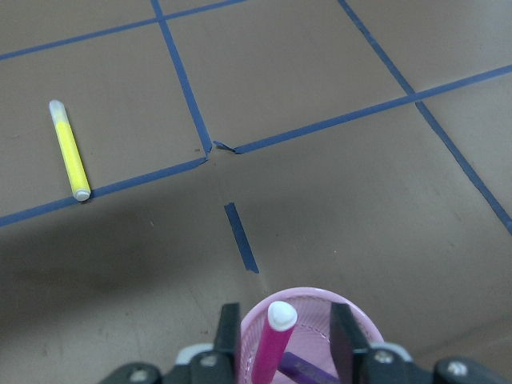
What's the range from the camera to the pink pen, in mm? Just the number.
166
